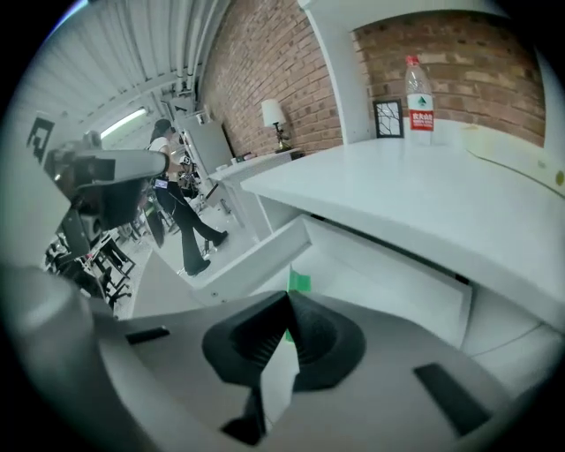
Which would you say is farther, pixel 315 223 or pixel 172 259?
pixel 172 259

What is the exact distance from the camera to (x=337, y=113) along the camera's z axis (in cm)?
56.7

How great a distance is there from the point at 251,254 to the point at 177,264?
2018 mm

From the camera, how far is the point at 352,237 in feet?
0.727

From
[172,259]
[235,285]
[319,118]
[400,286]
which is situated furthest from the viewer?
[172,259]

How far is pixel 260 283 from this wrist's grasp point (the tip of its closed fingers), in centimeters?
20.5

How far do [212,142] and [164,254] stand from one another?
6.778ft

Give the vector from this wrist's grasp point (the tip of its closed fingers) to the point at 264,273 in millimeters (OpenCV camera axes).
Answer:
(-43, 59, 188)

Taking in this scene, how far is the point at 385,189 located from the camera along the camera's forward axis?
8.4cm

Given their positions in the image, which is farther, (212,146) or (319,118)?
(212,146)

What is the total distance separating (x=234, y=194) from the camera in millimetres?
930

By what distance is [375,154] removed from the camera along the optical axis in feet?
0.615

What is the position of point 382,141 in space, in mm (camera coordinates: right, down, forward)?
(303, -262, 322)

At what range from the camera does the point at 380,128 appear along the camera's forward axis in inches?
15.65

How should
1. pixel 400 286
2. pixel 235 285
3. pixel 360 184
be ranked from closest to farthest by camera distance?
pixel 360 184, pixel 400 286, pixel 235 285

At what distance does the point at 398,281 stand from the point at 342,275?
108 millimetres

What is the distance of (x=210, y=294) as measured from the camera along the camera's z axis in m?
0.225

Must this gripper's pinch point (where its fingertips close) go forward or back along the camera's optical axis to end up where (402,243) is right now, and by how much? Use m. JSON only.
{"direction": "back", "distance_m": 0.050}

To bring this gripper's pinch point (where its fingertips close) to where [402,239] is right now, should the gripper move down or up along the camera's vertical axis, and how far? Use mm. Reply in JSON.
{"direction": "up", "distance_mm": 45}

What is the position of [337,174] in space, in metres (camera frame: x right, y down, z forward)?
(0.056, -0.056, 0.135)

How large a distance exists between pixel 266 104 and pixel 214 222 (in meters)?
2.025

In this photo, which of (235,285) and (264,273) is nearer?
(235,285)

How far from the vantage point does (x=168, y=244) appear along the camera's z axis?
2125 millimetres

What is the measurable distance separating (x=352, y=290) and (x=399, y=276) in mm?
87

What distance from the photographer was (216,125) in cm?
163.7

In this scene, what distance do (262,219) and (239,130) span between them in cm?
140.0

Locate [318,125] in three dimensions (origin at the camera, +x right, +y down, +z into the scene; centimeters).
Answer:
(20.0, -62.0, 70.3)
